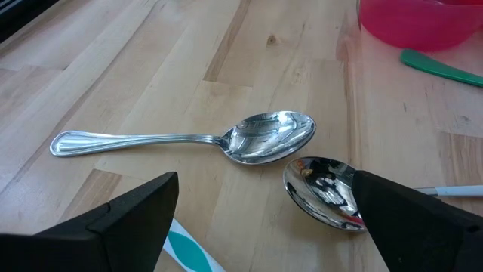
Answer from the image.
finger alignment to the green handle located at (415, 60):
right by 139 millimetres and up by 47 millimetres
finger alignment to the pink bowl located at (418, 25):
right by 126 millimetres and up by 74 millimetres
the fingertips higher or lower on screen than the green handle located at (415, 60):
lower
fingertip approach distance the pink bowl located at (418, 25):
111 millimetres
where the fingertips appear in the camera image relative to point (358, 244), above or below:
above
